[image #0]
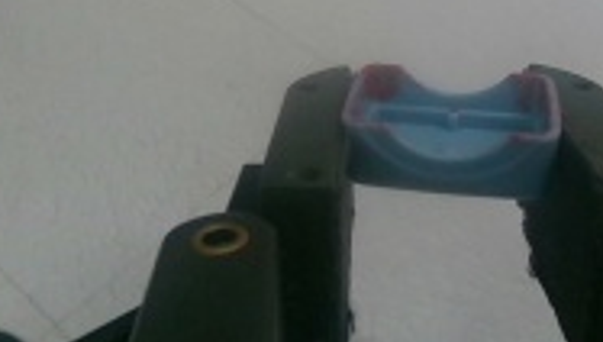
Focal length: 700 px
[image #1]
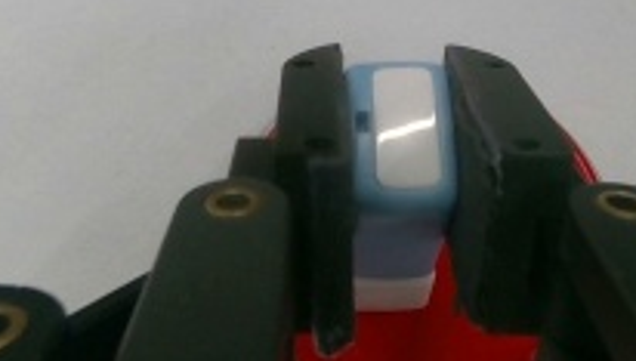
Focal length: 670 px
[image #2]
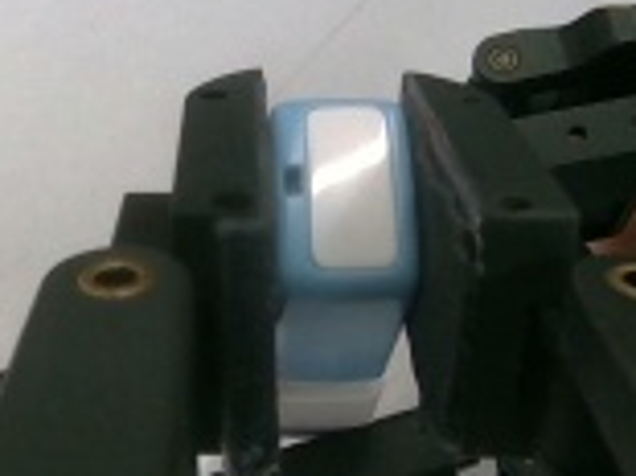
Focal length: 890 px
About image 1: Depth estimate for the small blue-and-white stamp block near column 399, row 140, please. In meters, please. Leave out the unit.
0.101
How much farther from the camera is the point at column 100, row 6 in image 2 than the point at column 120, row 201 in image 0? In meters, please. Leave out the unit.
0.121
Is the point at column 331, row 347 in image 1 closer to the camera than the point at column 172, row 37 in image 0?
Yes.
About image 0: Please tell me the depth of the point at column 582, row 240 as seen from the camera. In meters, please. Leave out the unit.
0.075
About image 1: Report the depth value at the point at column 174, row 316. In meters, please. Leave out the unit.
0.062
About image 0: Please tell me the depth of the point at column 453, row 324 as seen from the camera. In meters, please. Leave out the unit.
0.149
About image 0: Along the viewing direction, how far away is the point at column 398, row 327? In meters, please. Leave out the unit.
0.148
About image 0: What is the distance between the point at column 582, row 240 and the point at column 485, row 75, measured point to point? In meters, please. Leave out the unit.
0.123
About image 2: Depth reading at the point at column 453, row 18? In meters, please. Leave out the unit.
0.331
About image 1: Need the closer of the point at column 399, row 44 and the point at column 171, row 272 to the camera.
point at column 171, row 272
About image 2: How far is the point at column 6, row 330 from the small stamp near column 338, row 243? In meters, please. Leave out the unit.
0.129
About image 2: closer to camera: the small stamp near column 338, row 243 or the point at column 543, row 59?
small stamp near column 338, row 243
